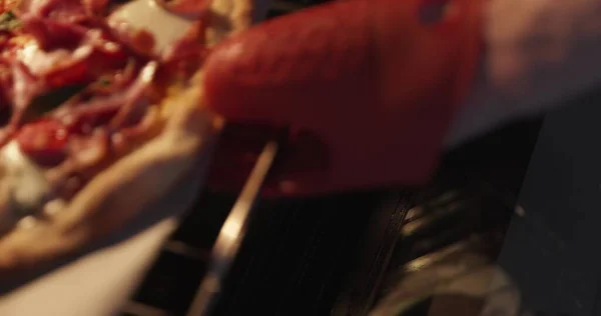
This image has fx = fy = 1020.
the surface at <519, 8> z-depth - 62.3 cm
camera-to-green herb leaf located at <50, 101> distance - 65.1 cm
the tomato slice located at <44, 141> range from camera - 62.7 cm
distance the green herb leaf located at <50, 101> to the surface at <329, 146> - 18.0 cm
distance camera to the surface at <94, 70> - 66.6 cm
